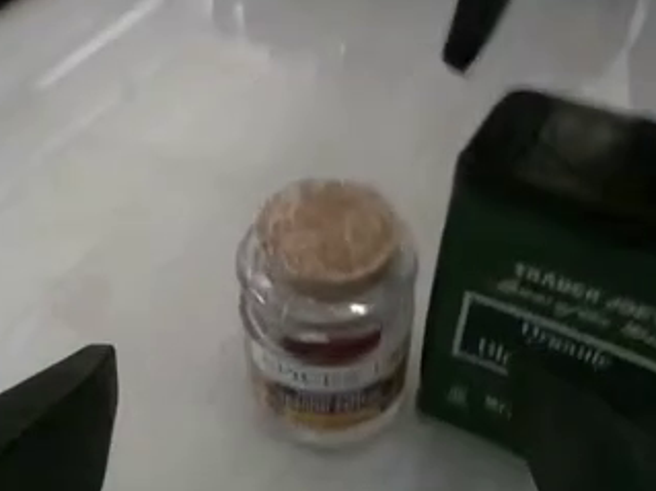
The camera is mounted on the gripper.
Q: So how far is the cork-topped jar seen at (325, 309) from the dark green spice tin seen at (630, 270)?
Options: 2.1 inches | 3.8 inches | 6.8 inches | 1.2 inches
A: 2.1 inches
Q: Check whether the width of the cork-topped jar is under 3 inches.
Options: Yes | No
A: Yes
Q: At what distance from the camera does the dark green spice tin appear?
Options: 2.1 inches | 4.1 inches
A: 4.1 inches
